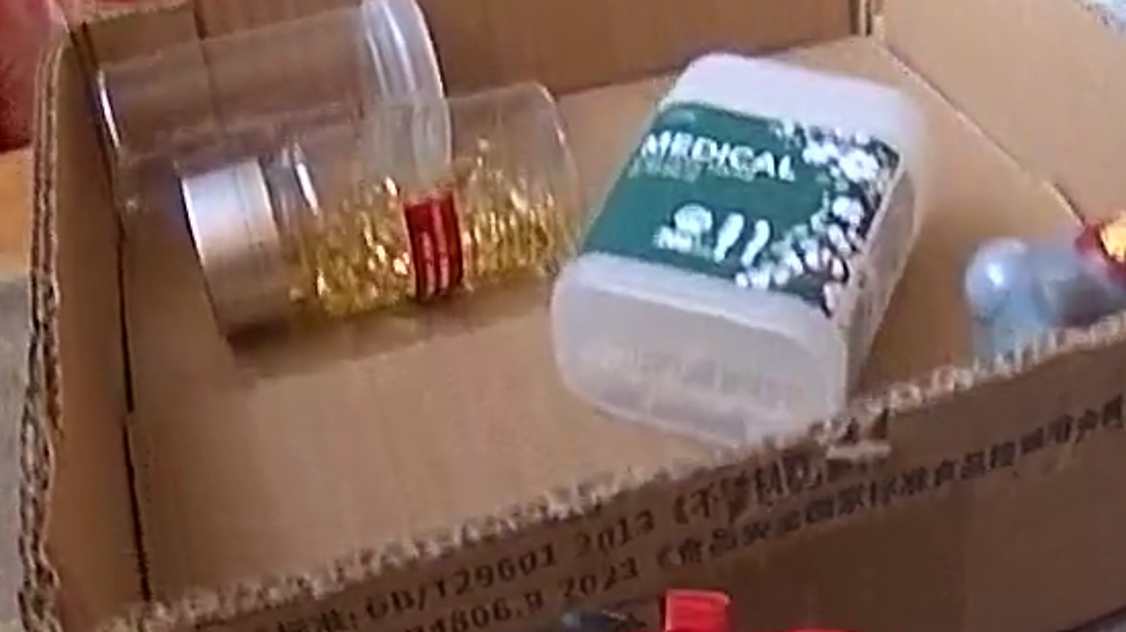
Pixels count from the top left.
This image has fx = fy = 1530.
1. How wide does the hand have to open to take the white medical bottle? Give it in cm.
6.3
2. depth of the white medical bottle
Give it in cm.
30.2
